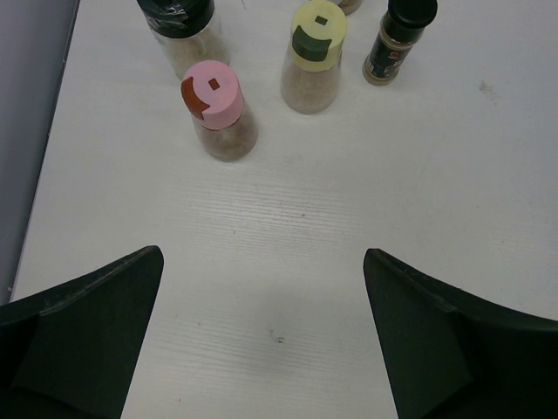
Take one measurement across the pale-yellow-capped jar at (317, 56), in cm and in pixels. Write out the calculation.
Actual size ≈ 4.7 cm
Opposite edges: (287, 52), (340, 60)
Size in the image = √((340 − 287)² + (60 − 52)²) = 54 px
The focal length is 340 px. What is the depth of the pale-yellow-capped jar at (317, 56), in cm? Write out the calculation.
Depth = focal length × actual size ÷ size in the image = 340 × 4.7 ÷ 54 = 29.6 cm
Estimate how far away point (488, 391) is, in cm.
6.5
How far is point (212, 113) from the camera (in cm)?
26.6
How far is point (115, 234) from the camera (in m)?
0.36
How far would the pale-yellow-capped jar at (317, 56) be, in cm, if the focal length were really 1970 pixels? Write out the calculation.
Depth = focal length × actual size ÷ size in the image = 1970 × 4.7 ÷ 54 = 171.5 cm
